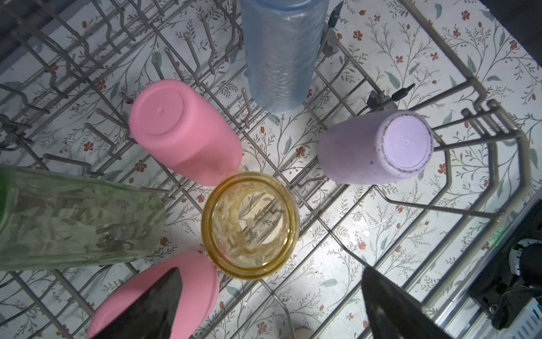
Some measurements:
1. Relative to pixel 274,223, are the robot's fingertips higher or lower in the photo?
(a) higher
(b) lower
b
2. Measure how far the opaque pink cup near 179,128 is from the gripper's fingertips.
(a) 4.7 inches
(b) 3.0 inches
a
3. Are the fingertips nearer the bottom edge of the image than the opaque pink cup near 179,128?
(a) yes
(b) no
a
